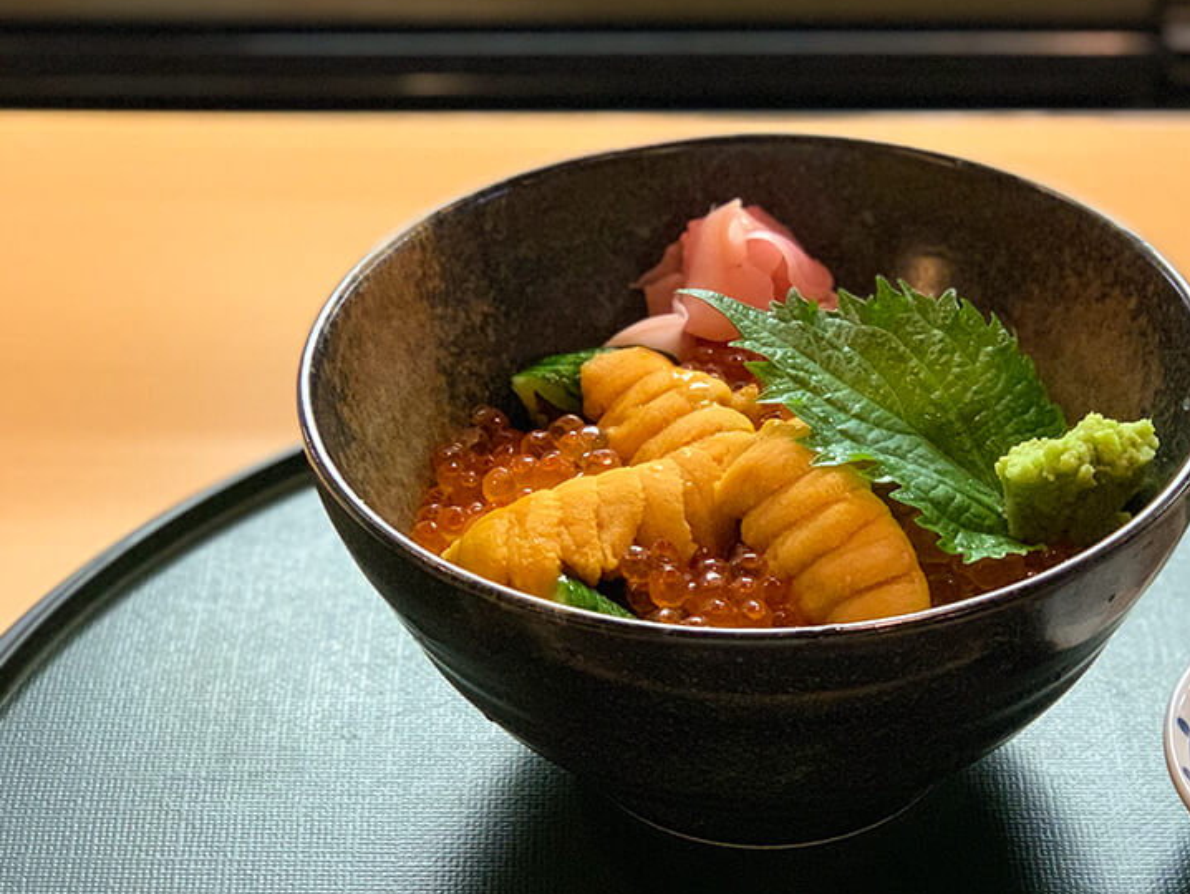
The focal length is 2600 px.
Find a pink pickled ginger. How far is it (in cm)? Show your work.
Location: (726, 271)
Edge pixels: (607, 342), (798, 242)
Apparent span = sqrt((798 - 607)**2 + (342 - 242)**2) = 216 px
Real span ~ 4.6 cm
Distance from the camera = focal length * real span / apparent span = 2600 * 4.6 / 216 = 55.4 cm
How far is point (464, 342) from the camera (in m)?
0.545
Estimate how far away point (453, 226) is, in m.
0.538
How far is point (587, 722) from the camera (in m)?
0.452
